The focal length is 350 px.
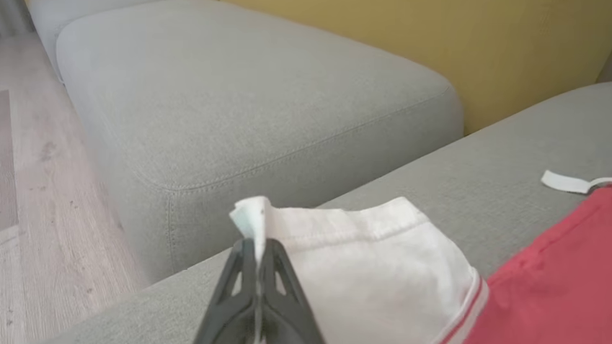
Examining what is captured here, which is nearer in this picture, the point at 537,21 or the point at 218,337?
the point at 218,337

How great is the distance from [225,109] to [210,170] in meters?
0.122

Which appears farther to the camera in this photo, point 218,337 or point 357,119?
point 357,119

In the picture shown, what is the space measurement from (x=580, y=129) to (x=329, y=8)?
0.648m

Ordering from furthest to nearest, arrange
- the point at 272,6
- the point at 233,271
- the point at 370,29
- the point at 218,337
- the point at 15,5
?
1. the point at 15,5
2. the point at 272,6
3. the point at 370,29
4. the point at 233,271
5. the point at 218,337

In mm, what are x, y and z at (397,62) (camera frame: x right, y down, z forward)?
(155, -187, 667)

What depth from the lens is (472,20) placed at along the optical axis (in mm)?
657

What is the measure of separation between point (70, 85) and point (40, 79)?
1195 millimetres

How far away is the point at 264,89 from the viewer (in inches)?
21.69

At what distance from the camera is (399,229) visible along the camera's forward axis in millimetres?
169

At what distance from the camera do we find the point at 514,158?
37.5 cm

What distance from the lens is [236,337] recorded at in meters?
0.068

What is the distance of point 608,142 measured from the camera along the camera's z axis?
0.391 meters

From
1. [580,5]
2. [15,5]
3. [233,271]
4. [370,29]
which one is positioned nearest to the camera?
[233,271]

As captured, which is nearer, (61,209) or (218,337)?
(218,337)

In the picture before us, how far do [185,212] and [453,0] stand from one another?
58.4cm

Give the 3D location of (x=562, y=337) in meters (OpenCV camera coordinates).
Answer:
(0.138, 0.090, 0.194)

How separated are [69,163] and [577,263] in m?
1.237

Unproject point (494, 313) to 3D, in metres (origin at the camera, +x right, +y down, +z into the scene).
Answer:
(0.108, 0.081, 0.205)

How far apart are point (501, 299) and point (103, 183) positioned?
1.023 m

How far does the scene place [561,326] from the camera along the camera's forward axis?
20.0 centimetres

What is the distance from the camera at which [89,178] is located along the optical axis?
97.5 cm

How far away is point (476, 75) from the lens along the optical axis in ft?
2.225
